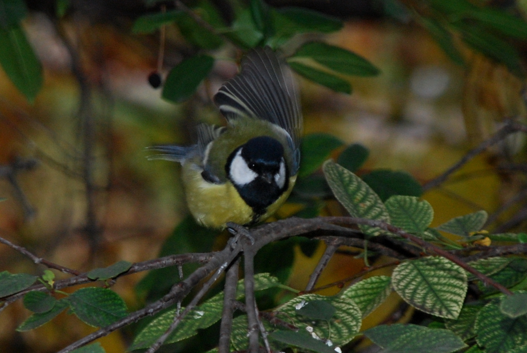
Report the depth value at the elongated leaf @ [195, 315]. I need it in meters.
0.383

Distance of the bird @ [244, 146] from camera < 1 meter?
yes

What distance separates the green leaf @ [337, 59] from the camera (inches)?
21.7

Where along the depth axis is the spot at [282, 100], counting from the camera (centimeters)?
55.7

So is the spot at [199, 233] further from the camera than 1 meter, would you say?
no

